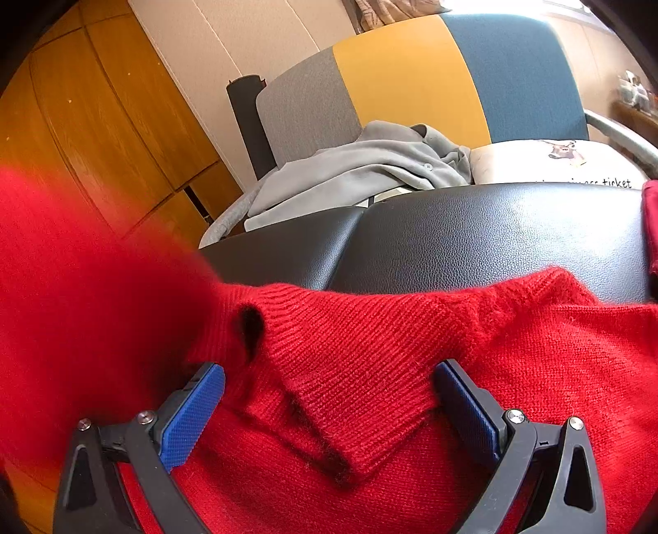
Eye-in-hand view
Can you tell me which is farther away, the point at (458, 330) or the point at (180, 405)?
Of the point at (458, 330) and the point at (180, 405), the camera is farther from the point at (458, 330).

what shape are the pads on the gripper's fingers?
they look like flat, roughly rectangular pads.

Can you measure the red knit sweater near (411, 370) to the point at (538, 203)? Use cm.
Measured in 3D, the distance from the red knit sweater near (411, 370) to the point at (538, 203) is 21.4 cm.

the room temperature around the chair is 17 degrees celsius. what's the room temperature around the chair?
it's 17 degrees celsius.

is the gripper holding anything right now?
its fingers are open over the red knit fabric, and nothing looks clamped between them.

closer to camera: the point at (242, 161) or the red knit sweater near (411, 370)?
Of the red knit sweater near (411, 370) and the point at (242, 161), the one nearer the lens is the red knit sweater near (411, 370).

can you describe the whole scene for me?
a two-fingered gripper is reaching over a red knit garment spread on a black leather-like surface. behind it there's a chair with a grey, yellow and blue backrest, with a grey garment and a white printed pillow on it. the floor looks like shiny orange-brown wood.

